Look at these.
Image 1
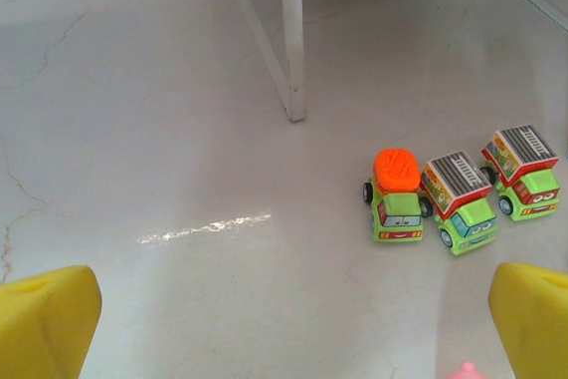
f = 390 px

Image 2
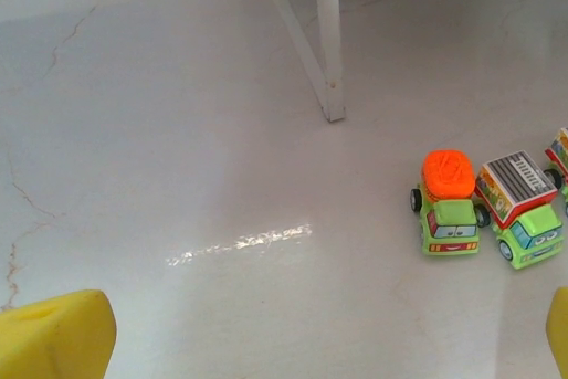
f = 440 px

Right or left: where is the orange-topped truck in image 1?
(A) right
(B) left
A
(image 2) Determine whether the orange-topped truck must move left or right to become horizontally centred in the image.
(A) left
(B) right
A
